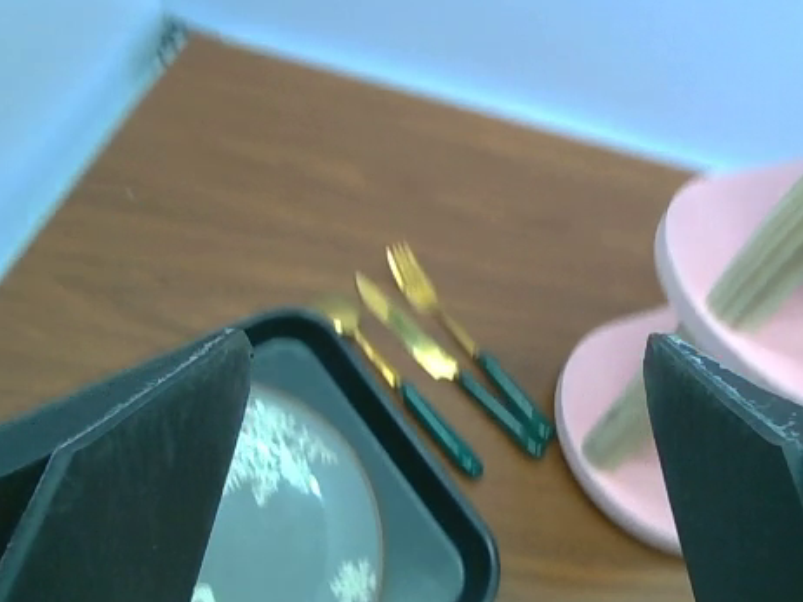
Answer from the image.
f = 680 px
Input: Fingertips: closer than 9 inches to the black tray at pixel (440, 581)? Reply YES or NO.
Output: NO
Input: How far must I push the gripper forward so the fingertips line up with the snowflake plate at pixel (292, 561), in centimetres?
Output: 3.5
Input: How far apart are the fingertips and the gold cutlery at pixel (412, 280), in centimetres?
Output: 40.1
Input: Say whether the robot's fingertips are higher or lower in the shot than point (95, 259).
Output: lower
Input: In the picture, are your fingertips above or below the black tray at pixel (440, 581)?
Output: above
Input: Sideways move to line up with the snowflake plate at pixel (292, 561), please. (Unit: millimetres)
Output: left by 98
